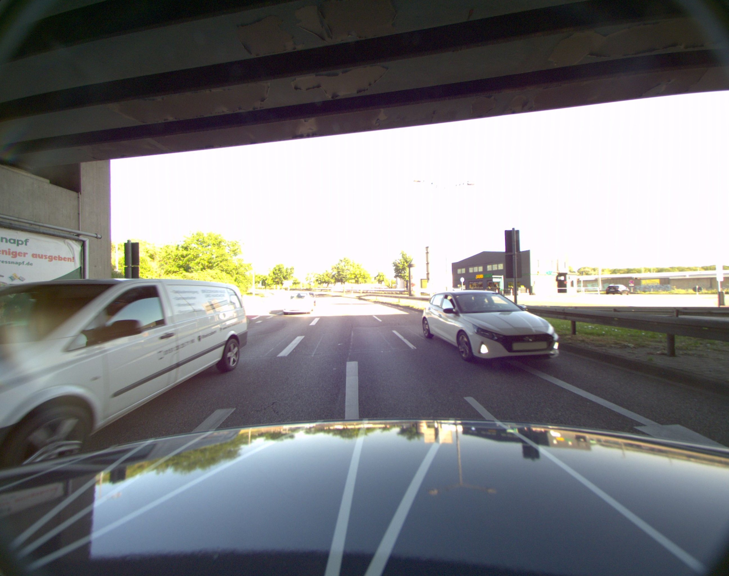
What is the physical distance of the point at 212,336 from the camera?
4.72 metres

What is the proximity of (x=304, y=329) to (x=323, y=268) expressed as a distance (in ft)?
203

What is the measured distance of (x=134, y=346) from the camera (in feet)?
9.73

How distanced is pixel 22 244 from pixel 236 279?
50.5 metres

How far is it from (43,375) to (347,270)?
6236 cm

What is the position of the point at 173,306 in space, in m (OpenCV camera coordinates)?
(-2.93, 0.24, 3.91)

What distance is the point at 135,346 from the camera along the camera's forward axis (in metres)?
2.90

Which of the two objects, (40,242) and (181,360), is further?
(40,242)

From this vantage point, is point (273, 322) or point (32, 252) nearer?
point (32, 252)

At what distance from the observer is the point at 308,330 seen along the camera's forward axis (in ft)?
36.5

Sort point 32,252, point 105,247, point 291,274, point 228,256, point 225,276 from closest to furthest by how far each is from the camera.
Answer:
1. point 32,252
2. point 105,247
3. point 225,276
4. point 228,256
5. point 291,274

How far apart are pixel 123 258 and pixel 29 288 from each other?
3.66 metres

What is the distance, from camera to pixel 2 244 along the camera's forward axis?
591cm

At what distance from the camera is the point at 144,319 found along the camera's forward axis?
134 inches

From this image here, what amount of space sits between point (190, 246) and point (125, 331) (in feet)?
194

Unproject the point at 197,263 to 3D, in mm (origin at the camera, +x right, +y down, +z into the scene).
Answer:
(-33609, -5523, 51205)

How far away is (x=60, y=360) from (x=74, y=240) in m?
7.75

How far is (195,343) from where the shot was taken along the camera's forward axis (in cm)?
423

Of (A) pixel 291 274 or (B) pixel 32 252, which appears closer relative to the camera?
(B) pixel 32 252

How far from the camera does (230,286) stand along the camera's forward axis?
45931 millimetres

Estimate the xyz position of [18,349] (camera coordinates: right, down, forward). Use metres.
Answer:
(-3.21, 0.54, 2.36)

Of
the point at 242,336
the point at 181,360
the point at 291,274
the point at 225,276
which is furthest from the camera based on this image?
the point at 291,274

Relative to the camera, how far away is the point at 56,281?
6.88 meters
